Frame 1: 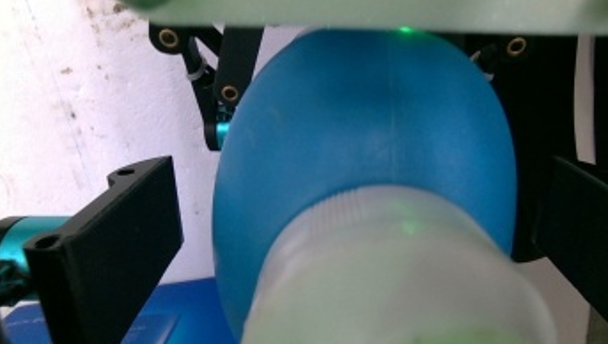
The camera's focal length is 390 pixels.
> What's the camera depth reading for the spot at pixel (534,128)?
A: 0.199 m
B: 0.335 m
B
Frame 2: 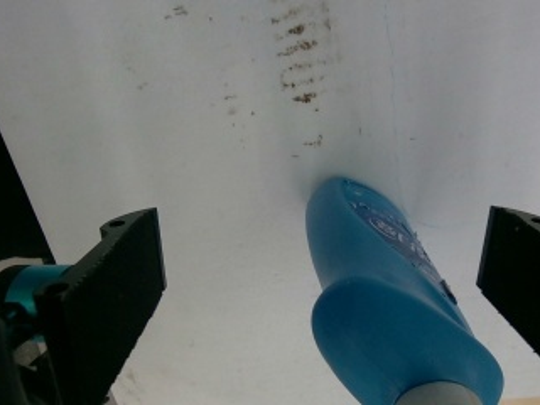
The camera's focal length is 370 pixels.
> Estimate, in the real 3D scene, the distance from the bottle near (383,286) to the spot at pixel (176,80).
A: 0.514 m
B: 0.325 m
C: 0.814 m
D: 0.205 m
D
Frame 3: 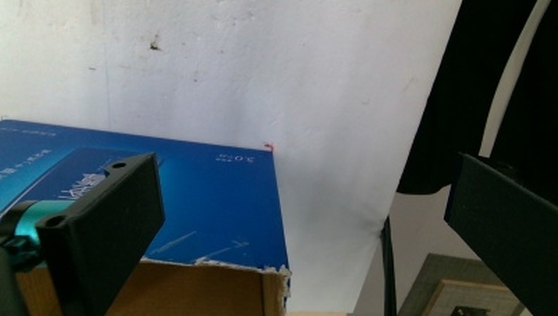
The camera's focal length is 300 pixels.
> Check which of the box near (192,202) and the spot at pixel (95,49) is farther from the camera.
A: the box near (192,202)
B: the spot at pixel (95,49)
B
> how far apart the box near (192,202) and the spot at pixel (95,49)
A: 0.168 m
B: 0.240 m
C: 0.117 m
A
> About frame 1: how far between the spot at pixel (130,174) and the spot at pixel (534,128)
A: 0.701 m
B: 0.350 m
B
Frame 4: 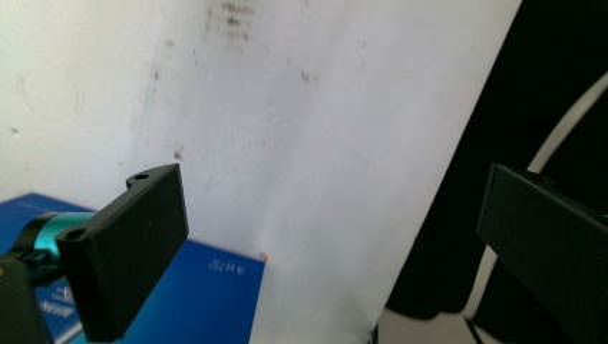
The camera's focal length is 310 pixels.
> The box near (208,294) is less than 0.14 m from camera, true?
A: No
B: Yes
A
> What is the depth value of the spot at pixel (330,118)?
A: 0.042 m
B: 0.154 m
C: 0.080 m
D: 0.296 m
D
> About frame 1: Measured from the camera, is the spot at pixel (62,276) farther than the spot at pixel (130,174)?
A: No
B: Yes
A
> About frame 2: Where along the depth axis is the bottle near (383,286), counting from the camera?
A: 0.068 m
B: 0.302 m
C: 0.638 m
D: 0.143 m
D
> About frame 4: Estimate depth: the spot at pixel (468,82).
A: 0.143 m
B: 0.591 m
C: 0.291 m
C
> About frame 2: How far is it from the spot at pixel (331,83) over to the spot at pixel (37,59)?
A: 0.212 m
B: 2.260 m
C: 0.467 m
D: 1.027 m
A
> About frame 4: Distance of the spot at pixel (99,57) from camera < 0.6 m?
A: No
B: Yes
B
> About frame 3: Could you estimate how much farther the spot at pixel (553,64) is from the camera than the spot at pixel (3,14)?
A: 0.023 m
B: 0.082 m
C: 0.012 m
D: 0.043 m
B
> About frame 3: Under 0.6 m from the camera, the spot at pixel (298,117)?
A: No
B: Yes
B
